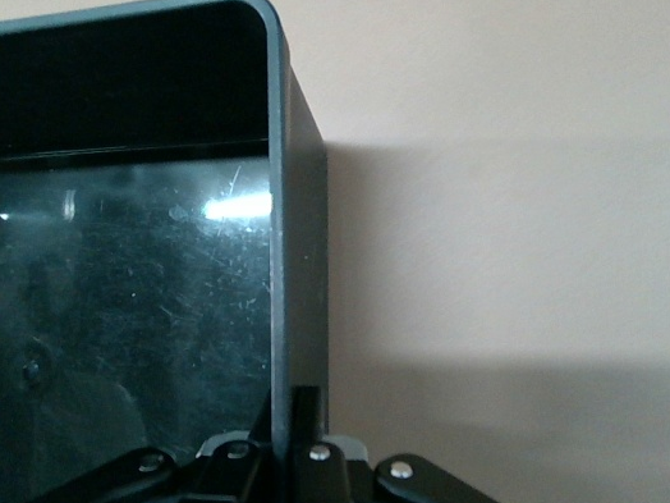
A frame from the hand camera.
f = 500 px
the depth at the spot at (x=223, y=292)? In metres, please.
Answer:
0.221
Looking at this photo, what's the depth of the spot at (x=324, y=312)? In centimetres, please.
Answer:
20.2
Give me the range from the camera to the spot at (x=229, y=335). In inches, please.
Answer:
8.6
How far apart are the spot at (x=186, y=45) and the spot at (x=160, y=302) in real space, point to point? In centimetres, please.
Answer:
12.6
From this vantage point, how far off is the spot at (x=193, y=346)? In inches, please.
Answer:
8.7
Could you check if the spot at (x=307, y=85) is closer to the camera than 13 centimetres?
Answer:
nope
